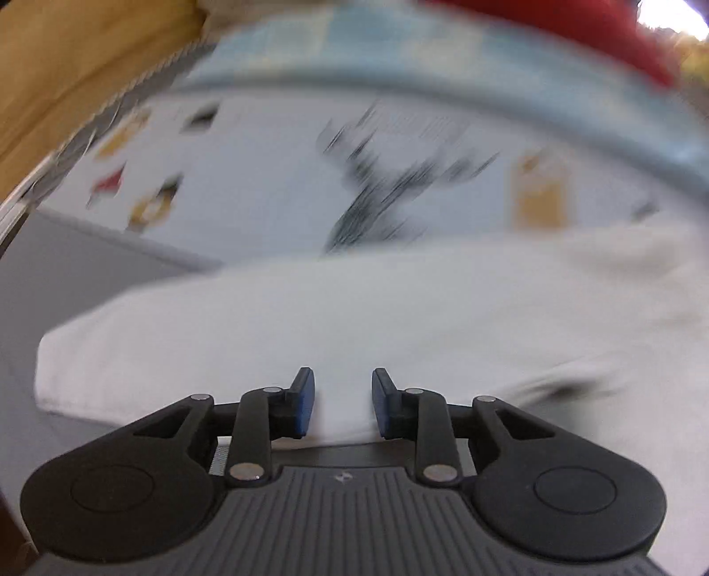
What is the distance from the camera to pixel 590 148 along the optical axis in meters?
0.340

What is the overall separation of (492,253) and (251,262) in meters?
0.185

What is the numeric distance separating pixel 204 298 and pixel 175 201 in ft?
0.572

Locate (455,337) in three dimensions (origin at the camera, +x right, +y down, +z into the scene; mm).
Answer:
(61, 24, 174)

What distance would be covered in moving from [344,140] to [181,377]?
0.974 feet

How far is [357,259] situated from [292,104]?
0.328 metres

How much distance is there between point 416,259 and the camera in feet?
0.665

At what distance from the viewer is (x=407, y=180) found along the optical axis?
30.3 cm

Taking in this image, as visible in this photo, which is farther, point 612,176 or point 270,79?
point 270,79

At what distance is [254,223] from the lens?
0.286 metres

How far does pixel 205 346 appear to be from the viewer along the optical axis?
0.191m

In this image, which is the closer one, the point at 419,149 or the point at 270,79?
the point at 419,149

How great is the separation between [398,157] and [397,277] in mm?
184

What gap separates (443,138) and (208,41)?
2.685 feet

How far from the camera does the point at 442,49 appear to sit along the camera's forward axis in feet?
1.459

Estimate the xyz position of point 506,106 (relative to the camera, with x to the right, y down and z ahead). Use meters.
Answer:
(0.240, -0.282, 0.390)

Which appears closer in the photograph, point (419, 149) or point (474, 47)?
point (419, 149)

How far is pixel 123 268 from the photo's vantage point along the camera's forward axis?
273 mm

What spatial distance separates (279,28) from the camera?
53.6cm

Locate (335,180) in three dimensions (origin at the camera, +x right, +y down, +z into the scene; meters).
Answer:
(-0.010, -0.111, 0.308)

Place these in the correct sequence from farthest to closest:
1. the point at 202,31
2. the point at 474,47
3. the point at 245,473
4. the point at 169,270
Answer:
the point at 202,31
the point at 474,47
the point at 169,270
the point at 245,473

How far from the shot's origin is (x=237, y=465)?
6.1 centimetres

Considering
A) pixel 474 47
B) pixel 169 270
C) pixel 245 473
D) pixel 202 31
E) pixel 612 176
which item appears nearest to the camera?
pixel 245 473
